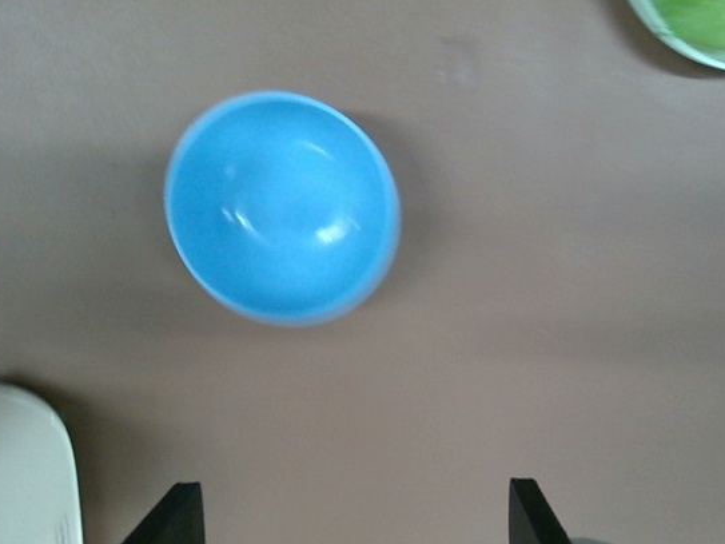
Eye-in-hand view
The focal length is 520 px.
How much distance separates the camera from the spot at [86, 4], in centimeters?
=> about 33.3 centimeters
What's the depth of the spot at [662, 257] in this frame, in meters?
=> about 0.361 meters
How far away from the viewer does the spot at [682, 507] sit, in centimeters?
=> about 42.1 centimeters
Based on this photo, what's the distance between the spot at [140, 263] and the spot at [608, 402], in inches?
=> about 14.6 inches
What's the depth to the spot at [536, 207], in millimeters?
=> about 356 millimeters
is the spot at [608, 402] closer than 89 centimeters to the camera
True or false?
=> true
